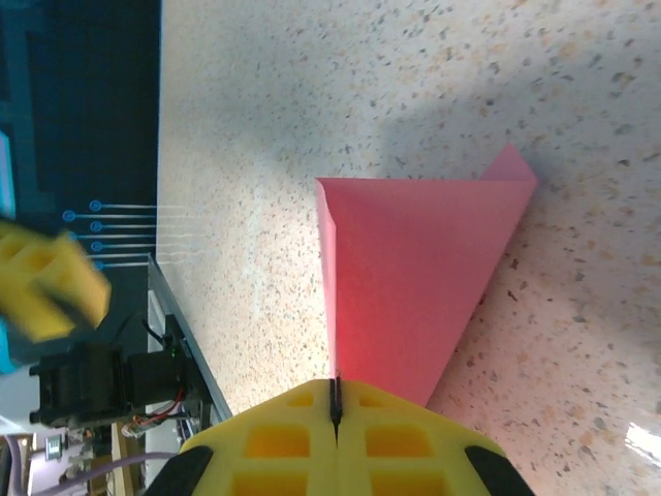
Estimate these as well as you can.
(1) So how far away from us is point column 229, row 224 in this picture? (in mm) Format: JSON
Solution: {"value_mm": 357}
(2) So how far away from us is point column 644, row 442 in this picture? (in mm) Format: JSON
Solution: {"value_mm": 99}
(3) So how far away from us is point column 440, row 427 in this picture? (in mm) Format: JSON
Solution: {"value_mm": 68}
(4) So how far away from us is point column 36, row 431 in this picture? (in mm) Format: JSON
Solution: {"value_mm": 390}
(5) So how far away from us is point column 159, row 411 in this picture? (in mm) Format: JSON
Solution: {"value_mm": 496}
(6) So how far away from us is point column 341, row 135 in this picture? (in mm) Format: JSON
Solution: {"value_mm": 205}
